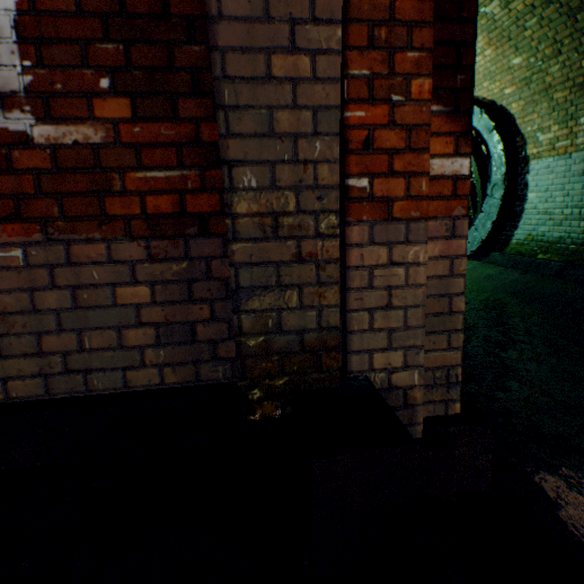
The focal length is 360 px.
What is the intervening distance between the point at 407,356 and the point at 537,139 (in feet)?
20.4

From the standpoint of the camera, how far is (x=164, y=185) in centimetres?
144

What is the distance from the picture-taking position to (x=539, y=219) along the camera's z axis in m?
6.02

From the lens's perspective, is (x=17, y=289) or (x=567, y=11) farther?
(x=567, y=11)

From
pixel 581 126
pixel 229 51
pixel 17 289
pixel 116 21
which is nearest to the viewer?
pixel 229 51

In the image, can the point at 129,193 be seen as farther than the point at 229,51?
Yes

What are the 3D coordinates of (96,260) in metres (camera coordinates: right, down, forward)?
(-0.79, -0.13, 1.47)

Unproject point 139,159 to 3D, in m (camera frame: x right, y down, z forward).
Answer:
(-0.60, -0.53, 1.40)

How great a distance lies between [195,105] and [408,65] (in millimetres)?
849

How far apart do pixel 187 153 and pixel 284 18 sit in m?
0.60

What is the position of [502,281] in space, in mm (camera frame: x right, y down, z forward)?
(3717, -208, 6339)

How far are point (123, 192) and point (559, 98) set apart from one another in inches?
260

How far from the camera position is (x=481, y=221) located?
705 cm

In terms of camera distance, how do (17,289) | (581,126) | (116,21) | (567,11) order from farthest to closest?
(581,126) → (567,11) → (17,289) → (116,21)

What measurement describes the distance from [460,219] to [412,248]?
1.21ft

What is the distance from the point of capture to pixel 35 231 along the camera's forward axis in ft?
4.64

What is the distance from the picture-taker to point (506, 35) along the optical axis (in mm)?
5414

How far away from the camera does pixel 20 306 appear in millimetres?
1469

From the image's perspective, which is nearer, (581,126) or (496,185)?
(581,126)

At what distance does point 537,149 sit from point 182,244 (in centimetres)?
669

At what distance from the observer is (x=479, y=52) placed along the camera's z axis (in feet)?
19.8

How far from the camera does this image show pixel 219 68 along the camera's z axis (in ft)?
3.90

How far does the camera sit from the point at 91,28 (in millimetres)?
1287
